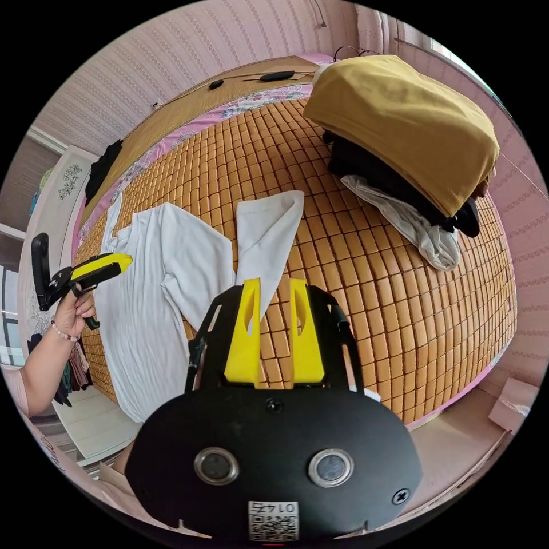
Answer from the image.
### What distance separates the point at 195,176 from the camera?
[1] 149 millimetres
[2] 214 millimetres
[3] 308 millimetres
[3]

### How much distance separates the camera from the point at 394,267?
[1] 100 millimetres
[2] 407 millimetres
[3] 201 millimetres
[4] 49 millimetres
[3]

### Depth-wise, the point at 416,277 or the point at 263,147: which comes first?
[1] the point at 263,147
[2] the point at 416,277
[2]

